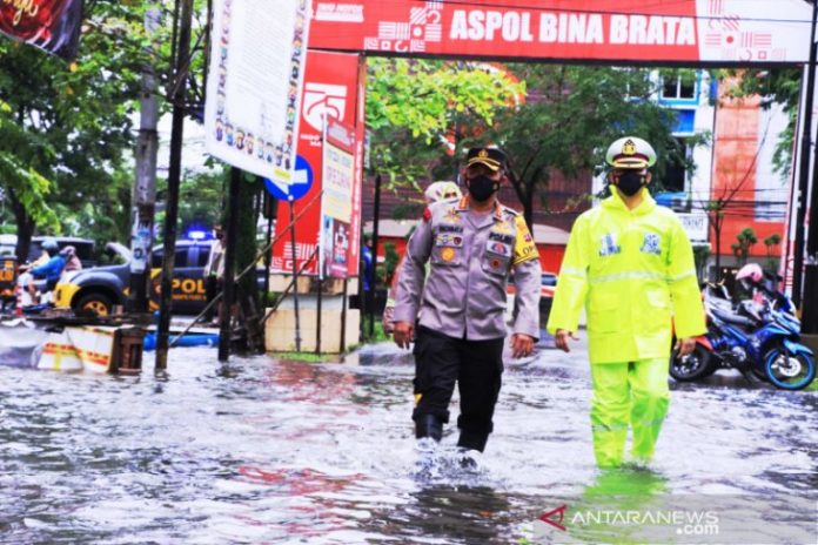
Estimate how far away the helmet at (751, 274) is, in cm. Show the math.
Opposite edges: (735, 274), (763, 274)
Actual span ≈ 34.4 cm
Apparent span = 763 - 735 = 28 px
Focal length ≈ 1350 px
Distance = focal length × actual span / apparent span = 1350 × 34.4 / 28 = 1658.6 cm
